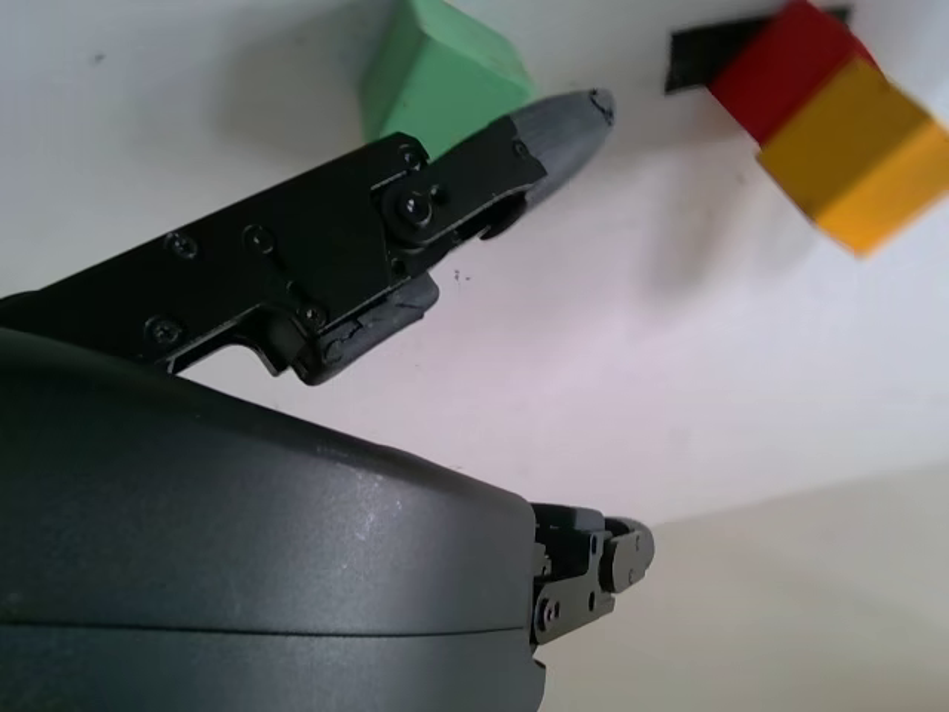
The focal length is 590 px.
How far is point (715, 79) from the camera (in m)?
0.265
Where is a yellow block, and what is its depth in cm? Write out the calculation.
Location: (862, 156)
Endpoints: (808, 104), (917, 213)
Span in pixels = sqrt((917 - 808)**2 + (213 - 104)**2) = 154 px
Real span ~ 5.8 cm
Depth = focal length * real span / span in pixels = 590 * 5.8 / 154 = 22.2 cm
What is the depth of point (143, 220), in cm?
25.9
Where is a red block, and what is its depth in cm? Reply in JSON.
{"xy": [795, 55], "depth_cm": 23.2}
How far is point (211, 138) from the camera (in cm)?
23.9
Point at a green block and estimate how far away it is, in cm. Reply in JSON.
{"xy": [447, 74], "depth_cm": 19.5}
